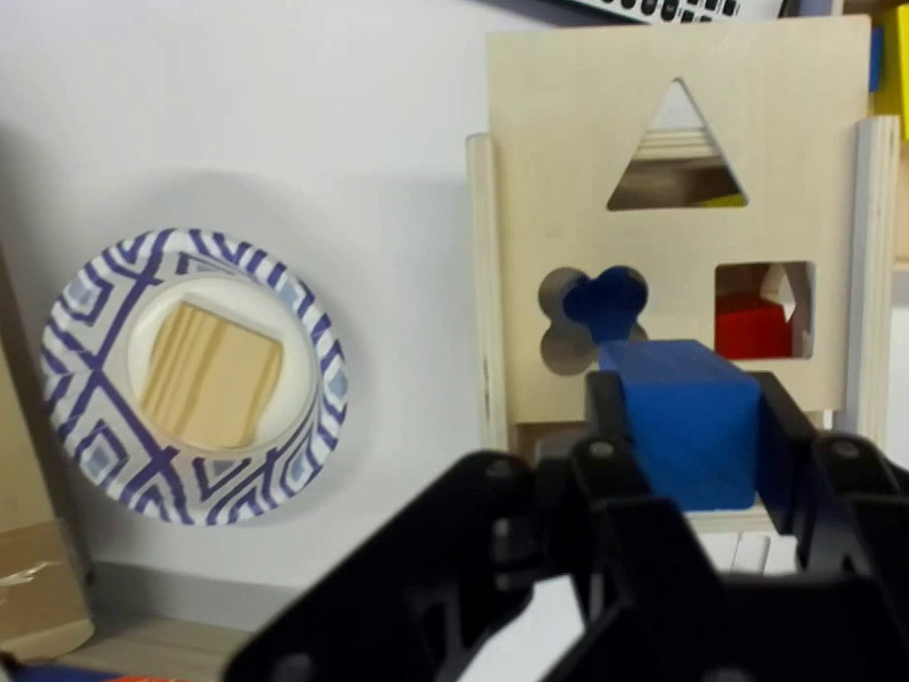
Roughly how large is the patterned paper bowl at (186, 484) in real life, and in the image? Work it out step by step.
Actual span ≈ 15.2 cm
Edges: (83, 268), (302, 488)
Apparent span = √((302 − 83)² + (488 − 268)²) = 310 px
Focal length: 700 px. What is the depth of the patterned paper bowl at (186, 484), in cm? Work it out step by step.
Distance = focal length × actual span / apparent span = 700 × 15.2 / 310 = 34.3 cm
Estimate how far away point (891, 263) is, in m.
0.231
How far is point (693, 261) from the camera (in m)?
0.241
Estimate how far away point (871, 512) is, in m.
0.101
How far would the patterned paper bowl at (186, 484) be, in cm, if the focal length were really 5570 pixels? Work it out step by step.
Distance = focal length × actual span / apparent span = 5570 × 15.2 / 310 = 273.1 cm
